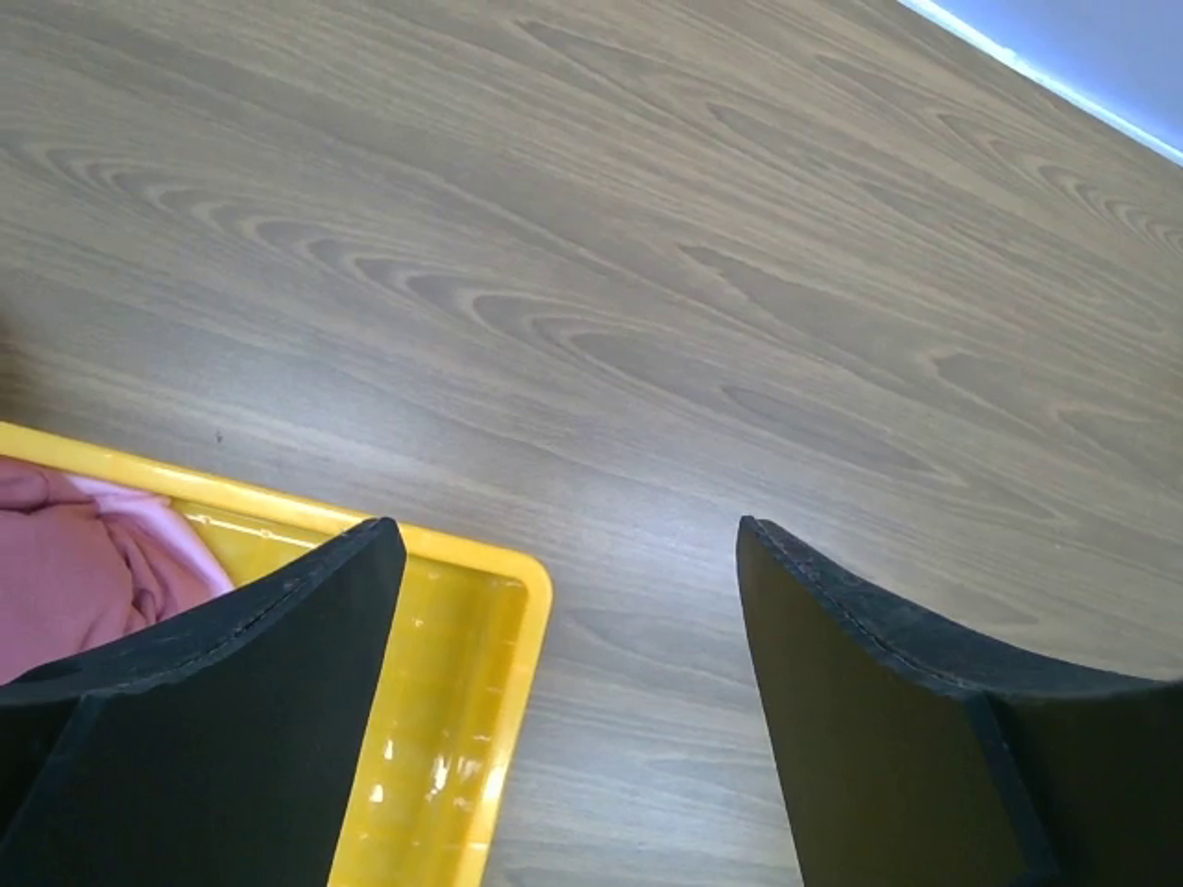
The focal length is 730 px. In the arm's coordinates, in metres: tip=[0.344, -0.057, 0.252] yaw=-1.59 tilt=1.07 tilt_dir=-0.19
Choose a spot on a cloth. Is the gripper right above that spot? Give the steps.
Cloth: at (100, 562)
Where the gripper would land: (465, 552)
Gap right in the image ~ -0.142 m
Gap up in the image ~ -0.004 m
Image right, in the arm's axes = (cos(yaw), sin(yaw)) = (cos(-1.59), sin(-1.59)) = (-0.019, -1.000)
Image up, in the arm's axes = (-sin(yaw), cos(yaw)) = (1.000, -0.019)
Move = gap right * image right + gap up * image up = -0.142 * (-0.019, -1.000) + (-0.004) * (1.000, -0.019) = (-0.001, 0.142) m
New position = tip + move = (0.344, -0.057) + (-0.001, 0.142) = (0.343, 0.085) m
Distance to move = sqrt((-0.001)**2 + 0.142**2) = 0.142 m
Lined up (within 0.02 m)? 0.142 >= 0.02, so no
